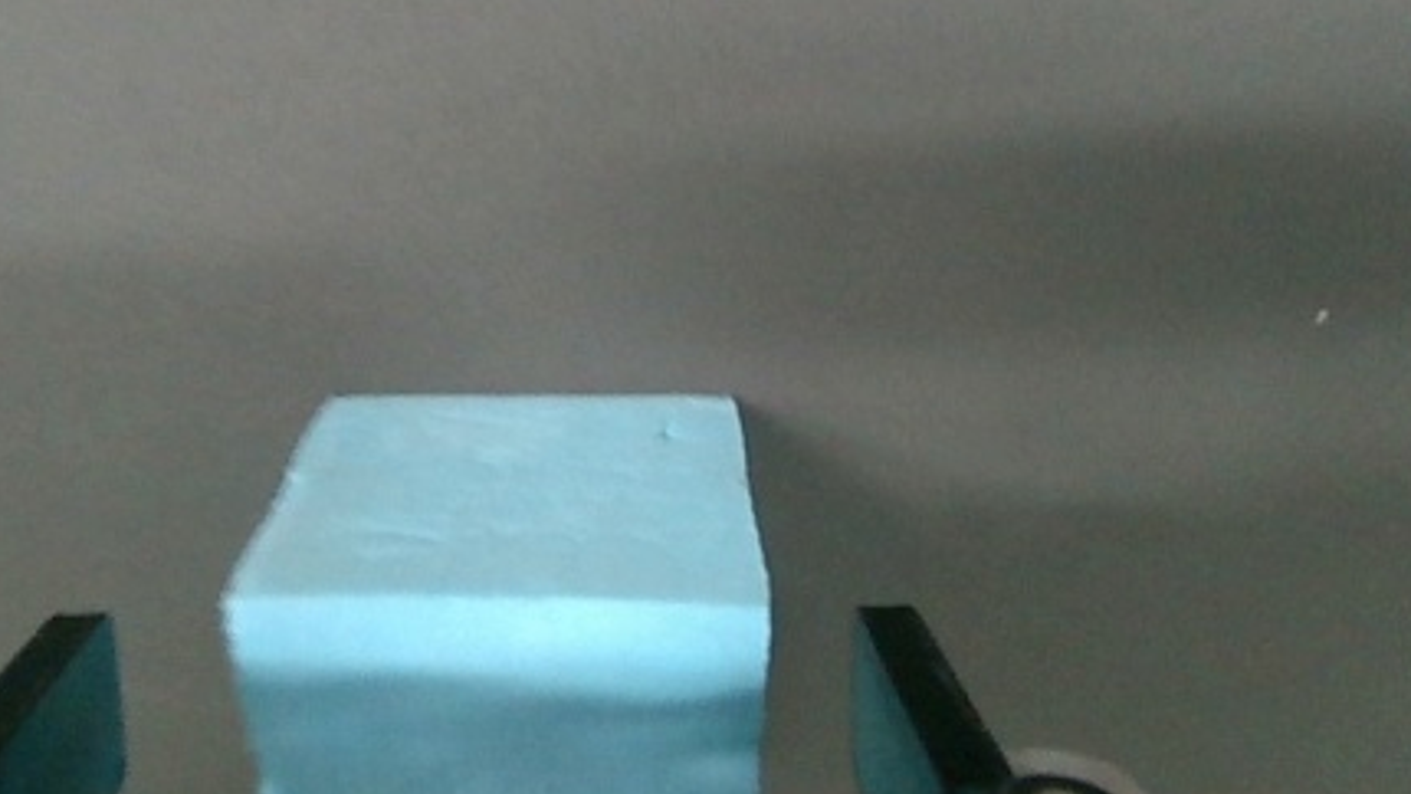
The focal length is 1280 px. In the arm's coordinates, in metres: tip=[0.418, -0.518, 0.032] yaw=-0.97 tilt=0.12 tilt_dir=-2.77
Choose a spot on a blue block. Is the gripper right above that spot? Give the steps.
Blue block: at (500, 628)
Where the gripper would land: (491, 695)
Error right in the image ≈ 0.003 m
Error up in the image ≈ 0.021 m
Image right, in the arm's axes = (cos(yaw), sin(yaw)) = (cos(-0.97), sin(-0.97)) = (0.565, -0.825)
Image up, in the arm's axes = (-sin(yaw), cos(yaw)) = (0.825, 0.565)
Move = error right * image right + error up * image up = 0.003 * (0.565, -0.825) + 0.021 * (0.825, 0.565) = (0.019, 0.009) m
Goal = tip + move = (0.418, -0.518) + (0.019, 0.009) = (0.437, -0.509) m
Distance to move = sqrt(0.019^2 + 0.009^2) = 0.021 m
Lined up (within 0.02 m)? 0.021 >= 0.02, so no
